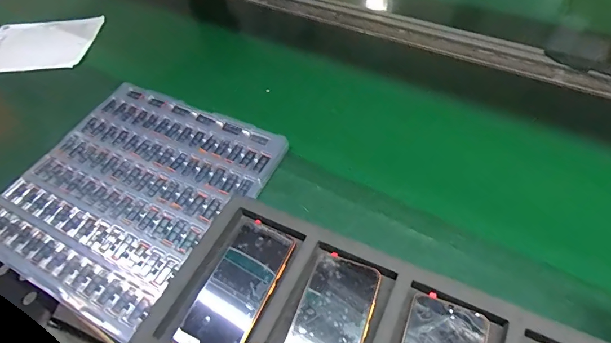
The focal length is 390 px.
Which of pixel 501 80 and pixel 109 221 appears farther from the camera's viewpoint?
pixel 501 80

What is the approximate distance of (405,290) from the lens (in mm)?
442

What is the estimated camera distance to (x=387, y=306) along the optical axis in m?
0.435

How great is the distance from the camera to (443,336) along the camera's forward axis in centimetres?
41.4

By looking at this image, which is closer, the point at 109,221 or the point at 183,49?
the point at 109,221

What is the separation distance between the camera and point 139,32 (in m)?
1.158

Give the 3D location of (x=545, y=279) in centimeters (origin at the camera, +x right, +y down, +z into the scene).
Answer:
(32.7, 14.7, 54.4)

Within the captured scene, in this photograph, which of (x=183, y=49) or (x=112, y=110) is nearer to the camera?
(x=112, y=110)

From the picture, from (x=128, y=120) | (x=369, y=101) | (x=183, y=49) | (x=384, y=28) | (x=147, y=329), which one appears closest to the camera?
(x=147, y=329)

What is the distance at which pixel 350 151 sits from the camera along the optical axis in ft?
5.415

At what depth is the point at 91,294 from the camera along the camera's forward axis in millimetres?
542

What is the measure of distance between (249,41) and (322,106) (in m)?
0.401

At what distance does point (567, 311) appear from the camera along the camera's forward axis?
0.525m

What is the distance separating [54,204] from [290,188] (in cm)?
40.4

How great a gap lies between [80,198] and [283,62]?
903 mm

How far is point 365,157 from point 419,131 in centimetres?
24.6

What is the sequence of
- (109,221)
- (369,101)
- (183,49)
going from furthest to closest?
(369,101) > (183,49) > (109,221)

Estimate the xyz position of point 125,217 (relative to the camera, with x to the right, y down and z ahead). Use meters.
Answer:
(-0.292, 0.074, 0.615)

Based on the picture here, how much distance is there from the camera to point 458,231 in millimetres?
572

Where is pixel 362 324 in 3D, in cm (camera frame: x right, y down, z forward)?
(6.1, 16.6, 42.7)

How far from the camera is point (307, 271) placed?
46.5 cm

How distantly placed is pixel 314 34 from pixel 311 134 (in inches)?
15.46

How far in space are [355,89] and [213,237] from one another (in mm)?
1158
